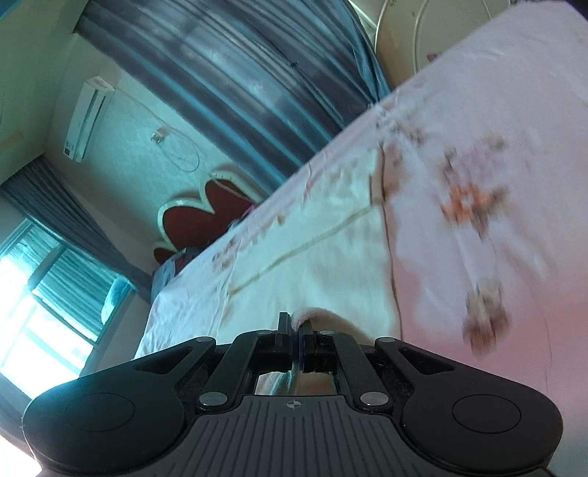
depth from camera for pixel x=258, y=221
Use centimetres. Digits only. 75.0
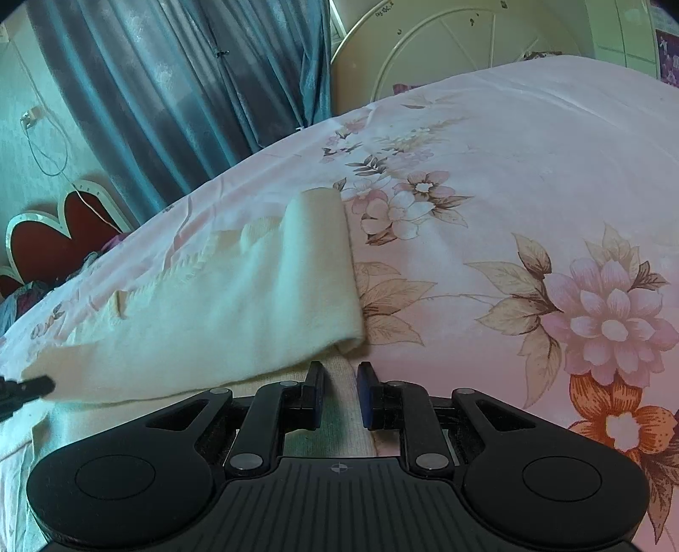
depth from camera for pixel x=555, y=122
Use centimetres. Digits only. 24.7
